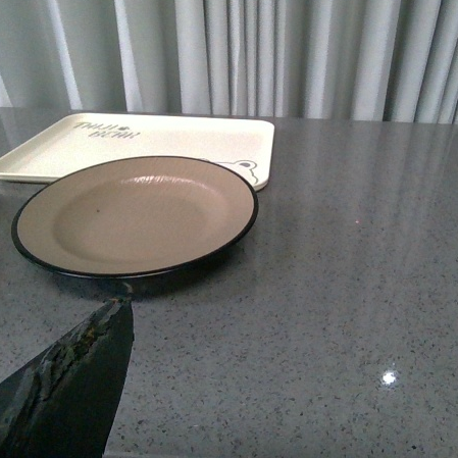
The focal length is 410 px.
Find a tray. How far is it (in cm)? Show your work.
Pixel: (83, 141)
Edge pixels: (18, 146), (270, 155)
Size in the image = sqrt((270 - 18)**2 + (155 - 146)**2) = 252 px
Real size ~ 37.7 cm
Depth = focal length * real size / size in the image = 410 * 37.7 / 252 = 61.3 cm
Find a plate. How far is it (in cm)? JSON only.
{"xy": [135, 217], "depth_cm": 41.9}
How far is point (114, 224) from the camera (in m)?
0.408
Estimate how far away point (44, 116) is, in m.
0.781
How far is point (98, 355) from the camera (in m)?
0.081
